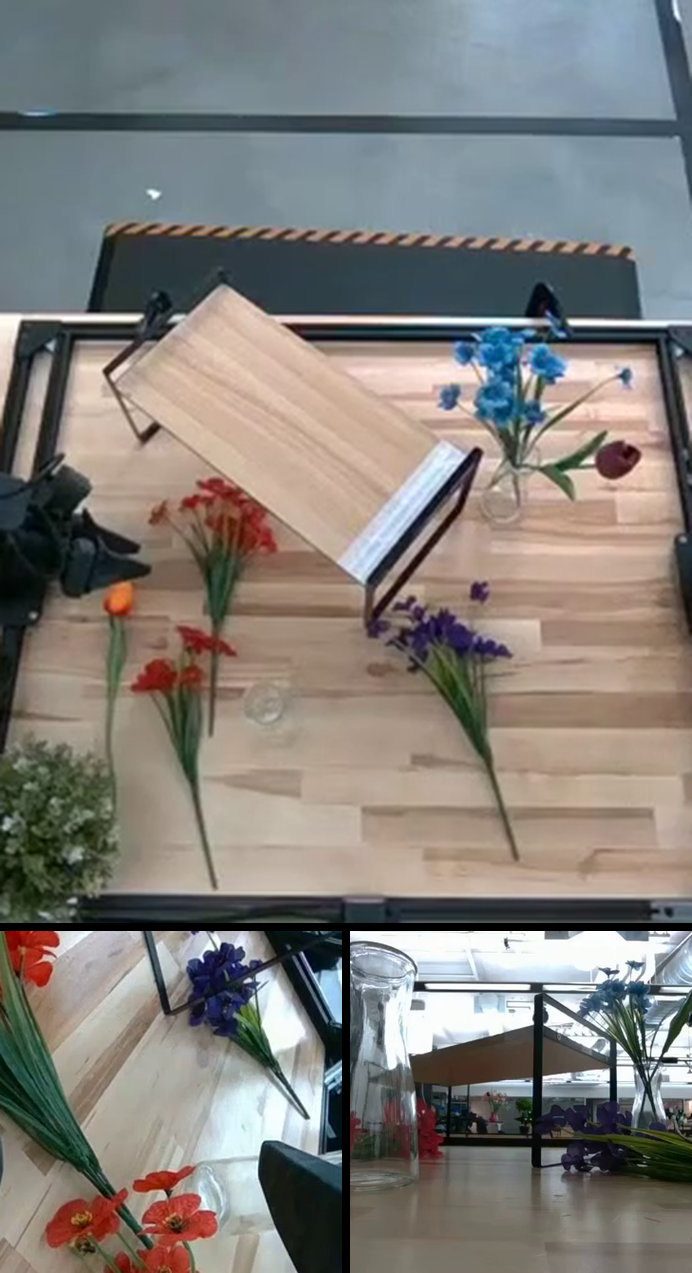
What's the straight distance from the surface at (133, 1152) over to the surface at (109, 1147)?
25 mm

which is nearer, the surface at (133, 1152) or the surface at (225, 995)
the surface at (133, 1152)

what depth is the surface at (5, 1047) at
192 mm

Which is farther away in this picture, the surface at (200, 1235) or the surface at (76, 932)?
the surface at (76, 932)

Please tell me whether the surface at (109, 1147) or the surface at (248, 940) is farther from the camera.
the surface at (248, 940)

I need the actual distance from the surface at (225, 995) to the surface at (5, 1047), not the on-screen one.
225 mm

